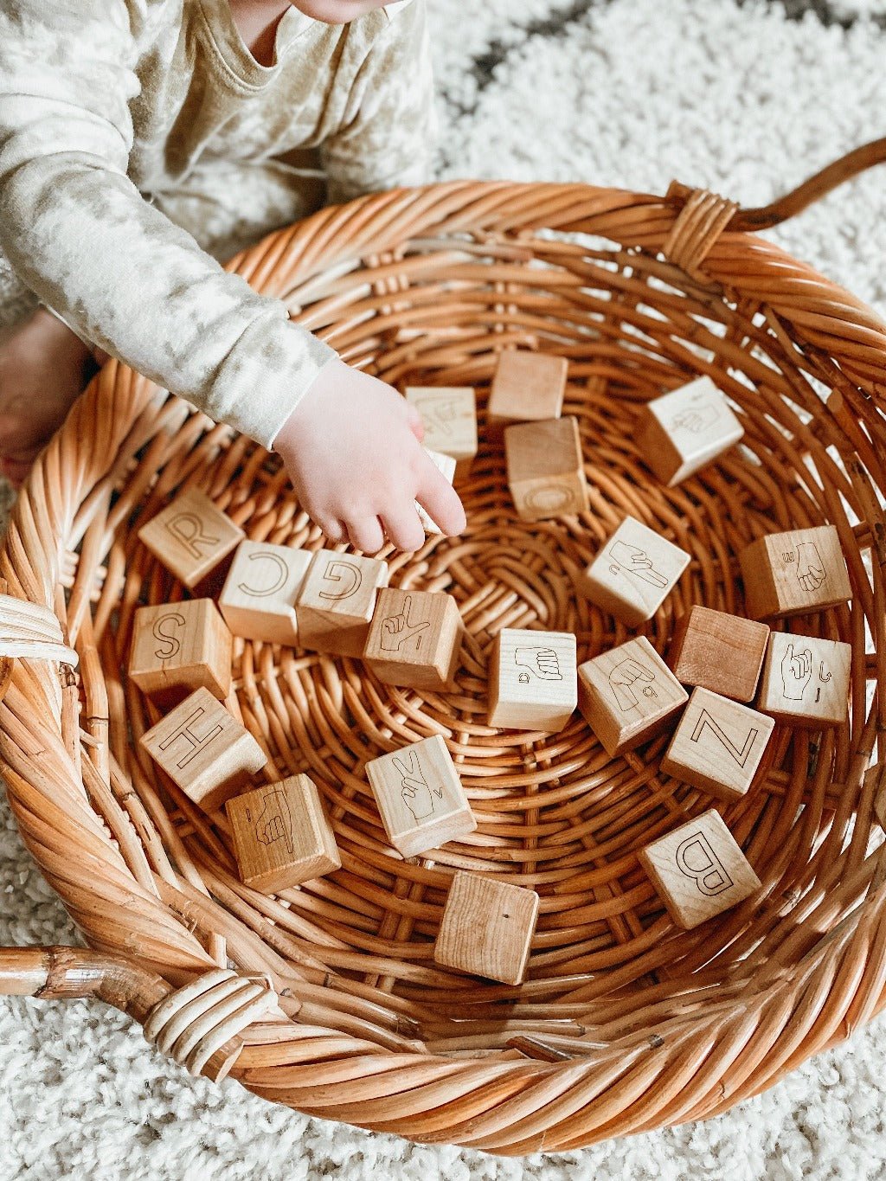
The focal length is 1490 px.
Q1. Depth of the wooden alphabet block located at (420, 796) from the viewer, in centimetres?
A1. 70.8 cm

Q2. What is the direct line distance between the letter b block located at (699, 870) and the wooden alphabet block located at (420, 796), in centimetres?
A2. 13.6 cm

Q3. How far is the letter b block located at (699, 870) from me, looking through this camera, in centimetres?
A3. 69.6 cm

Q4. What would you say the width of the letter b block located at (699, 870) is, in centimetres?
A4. 4.8 cm

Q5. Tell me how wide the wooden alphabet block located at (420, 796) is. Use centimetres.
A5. 4.1 cm

